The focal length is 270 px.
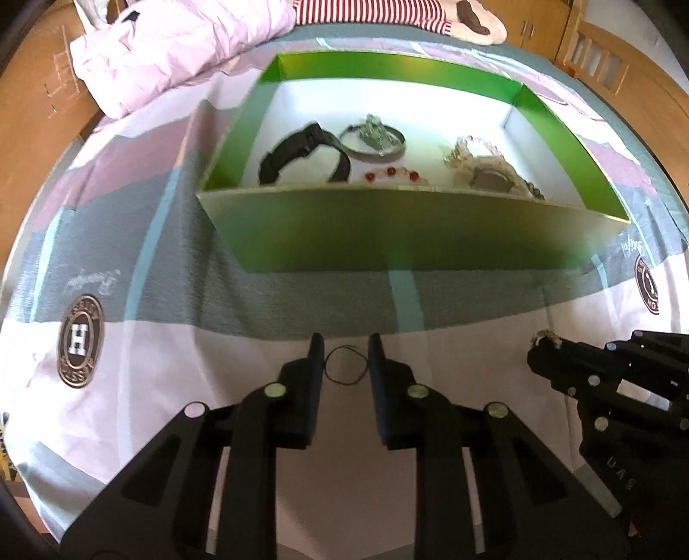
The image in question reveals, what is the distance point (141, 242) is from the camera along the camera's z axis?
17.0 centimetres

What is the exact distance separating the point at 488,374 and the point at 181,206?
240 mm

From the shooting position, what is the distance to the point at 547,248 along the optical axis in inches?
5.42

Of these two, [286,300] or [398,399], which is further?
[286,300]

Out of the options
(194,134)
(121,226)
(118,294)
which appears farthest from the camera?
(194,134)

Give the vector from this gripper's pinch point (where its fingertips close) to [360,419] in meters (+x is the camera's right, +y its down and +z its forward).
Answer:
(0.008, 0.040, -0.008)

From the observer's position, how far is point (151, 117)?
0.888ft

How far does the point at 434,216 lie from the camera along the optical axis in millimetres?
114

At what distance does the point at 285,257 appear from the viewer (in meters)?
0.144

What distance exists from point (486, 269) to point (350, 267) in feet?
0.309

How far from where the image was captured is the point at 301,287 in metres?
0.156

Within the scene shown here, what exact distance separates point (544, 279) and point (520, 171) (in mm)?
126

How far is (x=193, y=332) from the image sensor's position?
0.132 m

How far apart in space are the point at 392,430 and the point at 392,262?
0.334 feet

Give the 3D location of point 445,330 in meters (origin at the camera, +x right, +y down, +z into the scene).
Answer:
(0.059, 0.033, 0.145)

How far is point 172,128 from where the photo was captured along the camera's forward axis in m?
0.251

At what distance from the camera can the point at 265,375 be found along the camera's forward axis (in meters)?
0.132

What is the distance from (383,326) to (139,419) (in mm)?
167

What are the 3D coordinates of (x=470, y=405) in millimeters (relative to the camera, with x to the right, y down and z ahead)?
(71, 74, 124)

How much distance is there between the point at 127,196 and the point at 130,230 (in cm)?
5.7

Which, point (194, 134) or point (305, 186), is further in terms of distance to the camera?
point (194, 134)

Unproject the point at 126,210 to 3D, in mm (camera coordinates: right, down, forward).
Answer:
(-212, -62, 187)

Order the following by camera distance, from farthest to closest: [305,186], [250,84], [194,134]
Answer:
[250,84], [194,134], [305,186]

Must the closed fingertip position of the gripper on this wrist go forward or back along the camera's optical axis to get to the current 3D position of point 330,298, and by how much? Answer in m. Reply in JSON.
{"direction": "forward", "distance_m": 0.023}

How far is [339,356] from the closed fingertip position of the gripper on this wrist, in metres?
0.012

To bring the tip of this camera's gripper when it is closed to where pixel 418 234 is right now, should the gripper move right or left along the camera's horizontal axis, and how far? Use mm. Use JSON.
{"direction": "right", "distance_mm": 37}

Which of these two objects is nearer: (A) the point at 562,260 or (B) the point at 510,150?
(A) the point at 562,260
